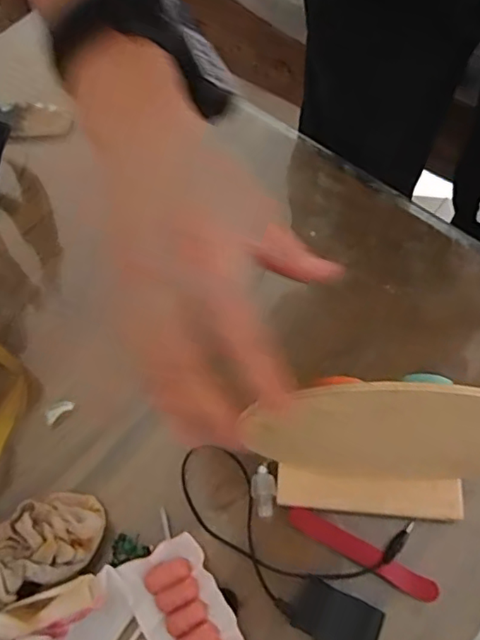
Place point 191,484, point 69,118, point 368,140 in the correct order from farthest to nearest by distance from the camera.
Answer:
point 69,118
point 368,140
point 191,484

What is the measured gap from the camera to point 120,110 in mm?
276

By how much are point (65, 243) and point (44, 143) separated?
128 millimetres

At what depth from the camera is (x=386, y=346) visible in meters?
0.494

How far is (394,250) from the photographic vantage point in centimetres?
53.0

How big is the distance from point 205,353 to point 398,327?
0.973ft

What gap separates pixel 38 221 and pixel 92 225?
0.067m

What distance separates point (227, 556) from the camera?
0.426 m

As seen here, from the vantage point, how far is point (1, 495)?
462mm

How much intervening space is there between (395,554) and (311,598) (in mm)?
70

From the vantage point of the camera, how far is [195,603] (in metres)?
0.392

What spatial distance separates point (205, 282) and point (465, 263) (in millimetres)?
354

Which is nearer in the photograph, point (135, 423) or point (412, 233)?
point (135, 423)

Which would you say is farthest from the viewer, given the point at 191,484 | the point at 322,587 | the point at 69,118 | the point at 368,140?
the point at 69,118

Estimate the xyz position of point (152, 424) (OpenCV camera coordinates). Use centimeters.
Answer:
(-7.4, 8.8, 47.1)

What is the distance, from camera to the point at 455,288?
51.3 centimetres

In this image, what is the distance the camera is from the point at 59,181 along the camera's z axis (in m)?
0.595

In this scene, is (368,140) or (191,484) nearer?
(191,484)

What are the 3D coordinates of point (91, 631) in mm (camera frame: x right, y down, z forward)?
(-105, 221, 395)

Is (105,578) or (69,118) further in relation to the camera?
(69,118)

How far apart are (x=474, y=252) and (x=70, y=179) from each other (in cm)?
41.1

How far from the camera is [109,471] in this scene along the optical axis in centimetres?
46.1

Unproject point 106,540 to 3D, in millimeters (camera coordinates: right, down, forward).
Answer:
(-103, 170, 429)
